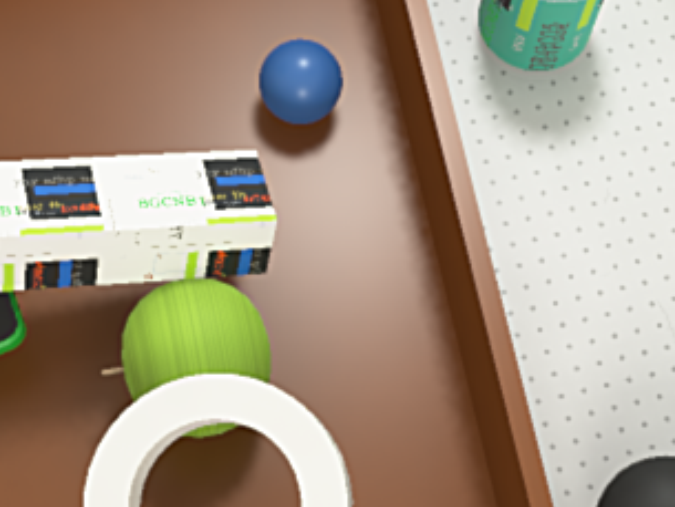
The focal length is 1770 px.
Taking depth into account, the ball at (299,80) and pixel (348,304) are 11.4 cm apart.
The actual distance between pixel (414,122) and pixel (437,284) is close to 8.2 cm.
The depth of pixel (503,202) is 91.2 cm.
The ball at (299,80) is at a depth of 88.4 cm.
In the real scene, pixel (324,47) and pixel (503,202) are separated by 12.1 cm, point to point.
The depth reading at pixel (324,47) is 89.9 cm.
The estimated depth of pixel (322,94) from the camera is 88.8 cm.
